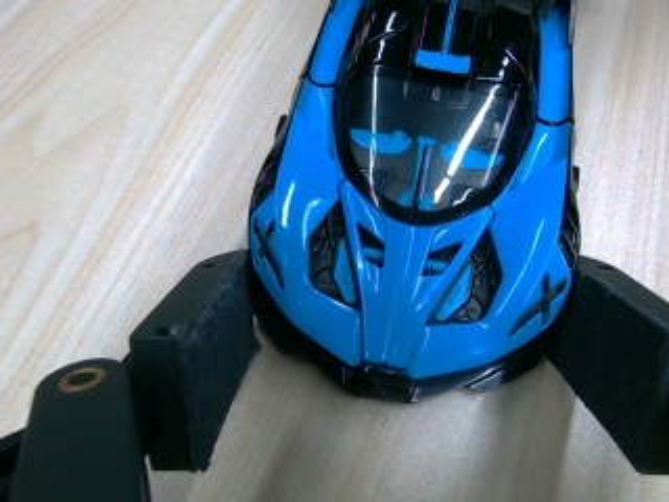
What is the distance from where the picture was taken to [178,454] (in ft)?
0.222

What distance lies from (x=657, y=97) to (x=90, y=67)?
173mm

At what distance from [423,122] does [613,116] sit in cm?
7.8

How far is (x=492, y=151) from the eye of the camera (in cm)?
8.3

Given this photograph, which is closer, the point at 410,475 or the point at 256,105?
the point at 410,475

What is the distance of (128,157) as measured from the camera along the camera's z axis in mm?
130

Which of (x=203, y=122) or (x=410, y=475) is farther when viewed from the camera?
(x=203, y=122)

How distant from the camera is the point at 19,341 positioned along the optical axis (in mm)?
111

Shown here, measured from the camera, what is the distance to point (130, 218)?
4.81 inches

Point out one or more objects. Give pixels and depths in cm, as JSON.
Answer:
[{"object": "toy car", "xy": [419, 197], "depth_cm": 8.2}]

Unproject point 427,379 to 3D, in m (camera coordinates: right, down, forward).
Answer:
(0.016, 0.022, 0.076)

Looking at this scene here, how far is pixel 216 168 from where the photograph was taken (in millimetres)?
127

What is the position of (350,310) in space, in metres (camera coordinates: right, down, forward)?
(0.003, 0.010, 0.079)

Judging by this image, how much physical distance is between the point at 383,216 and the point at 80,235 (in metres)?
0.085

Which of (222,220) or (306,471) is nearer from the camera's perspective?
(306,471)

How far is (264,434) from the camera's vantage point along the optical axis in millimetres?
99

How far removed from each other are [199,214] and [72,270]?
0.112ft

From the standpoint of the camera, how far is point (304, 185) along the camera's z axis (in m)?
0.085
